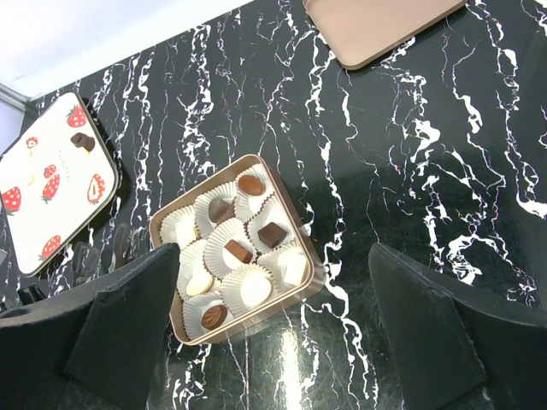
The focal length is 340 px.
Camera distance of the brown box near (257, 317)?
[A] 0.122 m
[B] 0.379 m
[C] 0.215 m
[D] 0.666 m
B

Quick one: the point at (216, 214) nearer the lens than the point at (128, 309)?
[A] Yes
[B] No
B

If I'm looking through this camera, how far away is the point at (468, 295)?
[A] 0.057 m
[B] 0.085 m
B

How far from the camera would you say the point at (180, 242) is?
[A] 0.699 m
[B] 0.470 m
B

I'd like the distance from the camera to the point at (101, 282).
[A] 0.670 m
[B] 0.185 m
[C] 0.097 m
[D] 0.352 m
C

